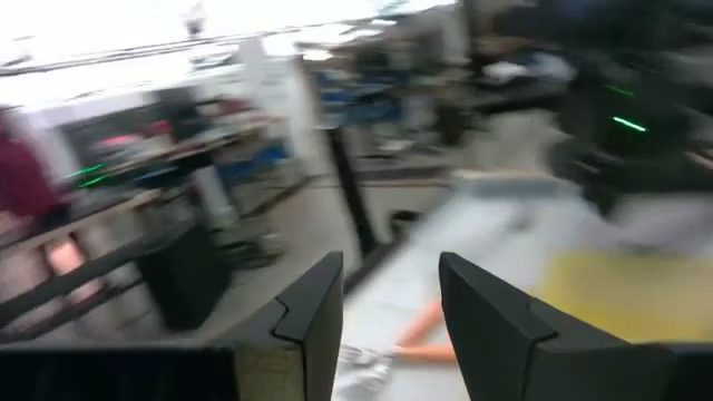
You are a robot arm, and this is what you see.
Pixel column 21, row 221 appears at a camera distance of 2.29m.
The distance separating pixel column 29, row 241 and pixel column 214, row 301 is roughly 1.08m.
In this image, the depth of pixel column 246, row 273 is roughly 2.82m.
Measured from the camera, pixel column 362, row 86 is 4.43m away.
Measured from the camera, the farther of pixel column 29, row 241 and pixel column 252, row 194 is pixel column 252, row 194.
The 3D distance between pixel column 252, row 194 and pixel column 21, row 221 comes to 2.18m.
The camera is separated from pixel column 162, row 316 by 2.26m.
